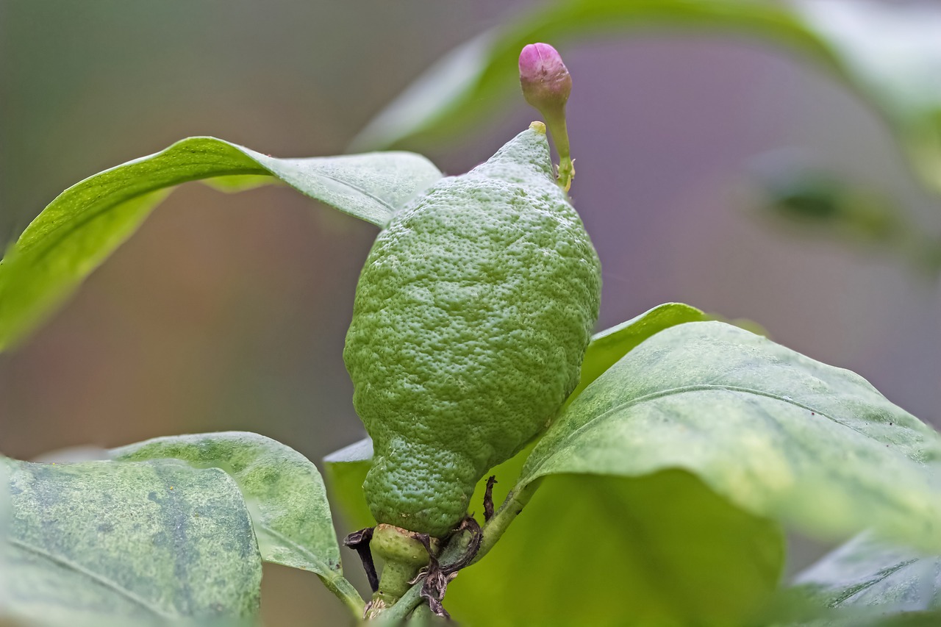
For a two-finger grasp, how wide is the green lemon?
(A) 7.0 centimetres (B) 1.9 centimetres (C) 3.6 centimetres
C
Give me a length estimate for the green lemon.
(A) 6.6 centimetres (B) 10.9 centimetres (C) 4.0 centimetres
A
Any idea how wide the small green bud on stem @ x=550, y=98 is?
0.8 centimetres
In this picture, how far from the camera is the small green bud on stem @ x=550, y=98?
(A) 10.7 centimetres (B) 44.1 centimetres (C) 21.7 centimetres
C
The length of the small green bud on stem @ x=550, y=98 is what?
2.5 centimetres
